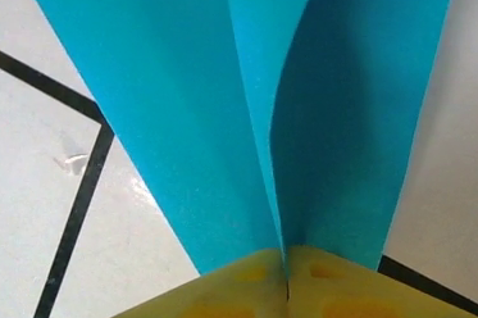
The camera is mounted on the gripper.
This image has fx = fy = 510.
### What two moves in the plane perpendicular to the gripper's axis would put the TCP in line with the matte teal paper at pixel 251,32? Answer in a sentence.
To line the gripper up with the matte teal paper at pixel 251,32 in its own frame, it should move 1 centimeter to the left and 4 centimeters up.

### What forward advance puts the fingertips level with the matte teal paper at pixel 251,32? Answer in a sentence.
Along the tool axis, the matte teal paper at pixel 251,32 sits beyond the tool tip by 2 centimeters.

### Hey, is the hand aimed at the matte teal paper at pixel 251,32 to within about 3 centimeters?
Nope.

